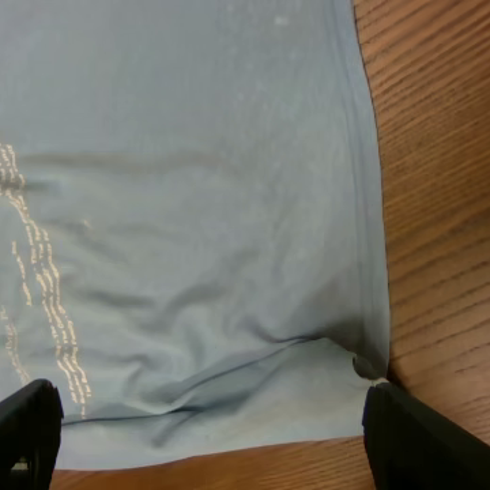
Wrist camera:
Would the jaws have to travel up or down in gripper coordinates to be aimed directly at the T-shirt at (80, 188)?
Down.
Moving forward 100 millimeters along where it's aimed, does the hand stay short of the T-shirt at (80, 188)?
Yep.
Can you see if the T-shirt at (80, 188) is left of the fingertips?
Yep.
